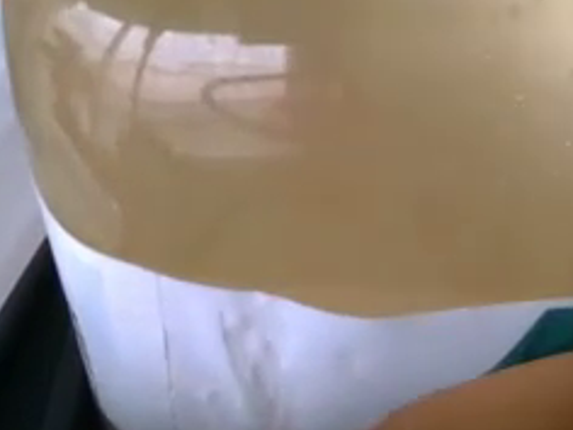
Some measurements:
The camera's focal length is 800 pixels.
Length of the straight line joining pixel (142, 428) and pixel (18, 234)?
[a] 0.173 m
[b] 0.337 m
a
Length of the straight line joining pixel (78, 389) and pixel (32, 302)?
0.016 m
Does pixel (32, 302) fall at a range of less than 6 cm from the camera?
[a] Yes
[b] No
b
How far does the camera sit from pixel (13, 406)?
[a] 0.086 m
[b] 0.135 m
a
